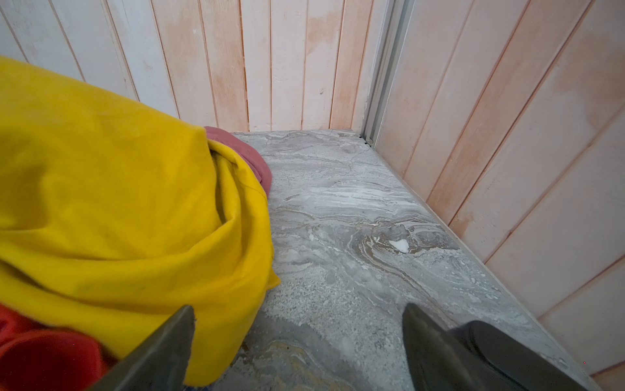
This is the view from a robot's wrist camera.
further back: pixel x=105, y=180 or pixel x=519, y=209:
Pixel x=519, y=209
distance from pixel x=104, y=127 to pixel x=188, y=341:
111 millimeters
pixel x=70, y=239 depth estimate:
107 millimeters
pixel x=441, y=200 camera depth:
364 millimeters
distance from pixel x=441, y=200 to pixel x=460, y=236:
59 millimeters
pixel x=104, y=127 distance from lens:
117 millimeters
